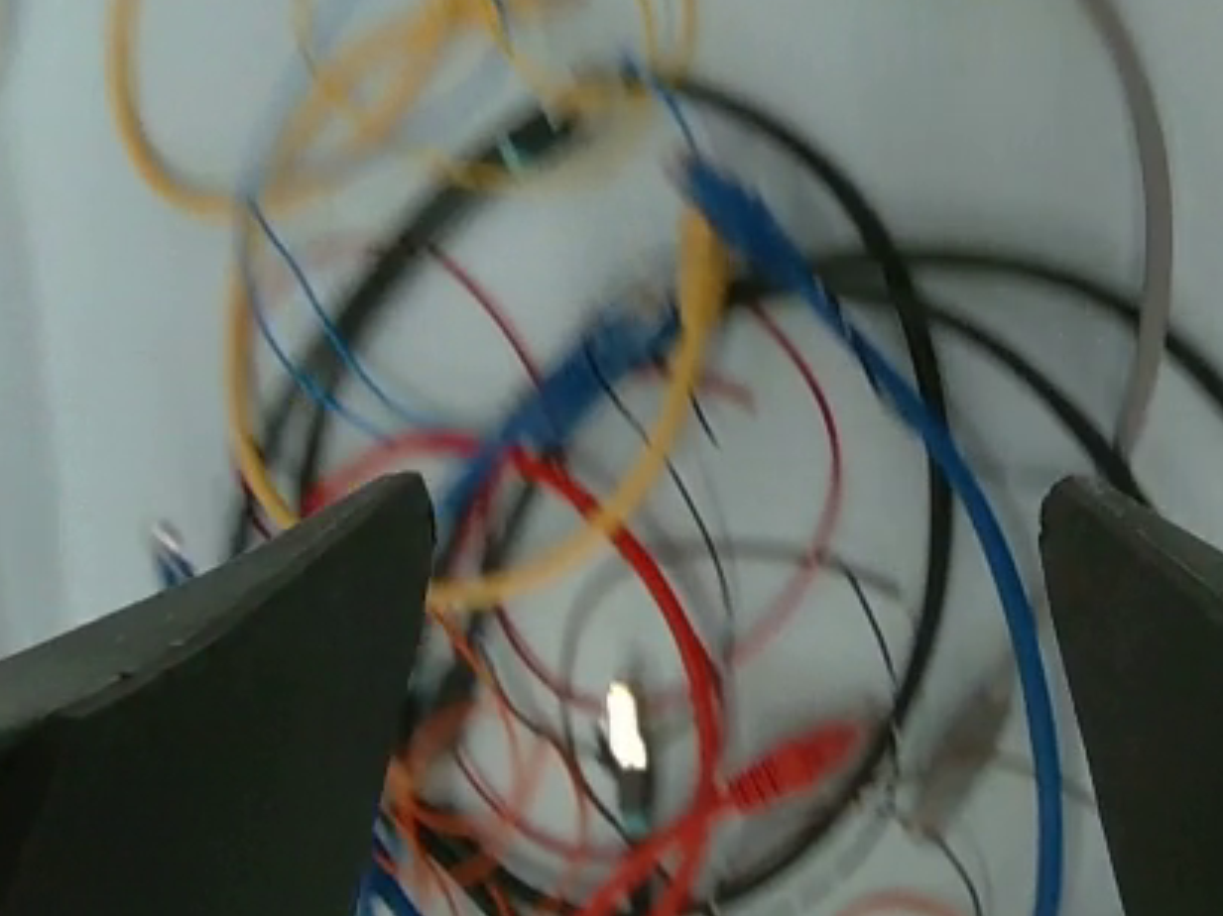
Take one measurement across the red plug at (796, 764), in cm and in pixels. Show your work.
Real size ≈ 4.1 cm
Opposite edges: (726, 800), (862, 732)
Size in pixels = √((862 - 726)² + (800 - 732)²) = 152 px
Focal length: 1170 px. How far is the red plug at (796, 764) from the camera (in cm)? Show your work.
Distance = focal length × real size / size in pixels = 1170 × 4.1 / 152 = 31.6 cm
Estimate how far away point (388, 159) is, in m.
0.379
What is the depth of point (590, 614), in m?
0.348
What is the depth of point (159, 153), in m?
0.421
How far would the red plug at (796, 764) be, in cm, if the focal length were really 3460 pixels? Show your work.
Distance = focal length × real size / size in pixels = 3460 × 4.1 / 152 = 93.3 cm
